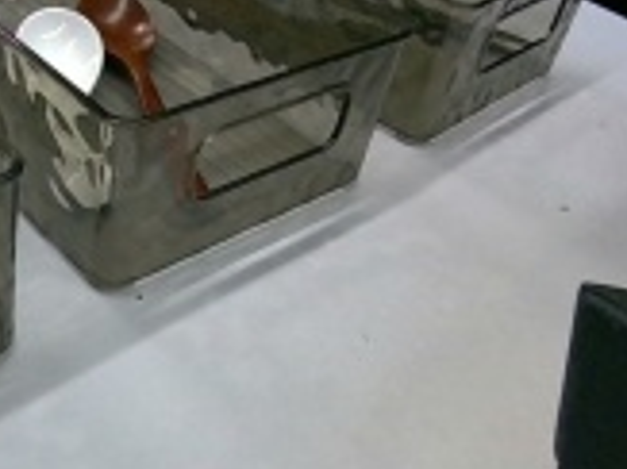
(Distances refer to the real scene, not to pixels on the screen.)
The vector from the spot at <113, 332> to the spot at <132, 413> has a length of 3.7cm.
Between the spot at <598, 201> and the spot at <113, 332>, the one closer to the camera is the spot at <113, 332>.
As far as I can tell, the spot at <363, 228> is 37.5cm from the camera.
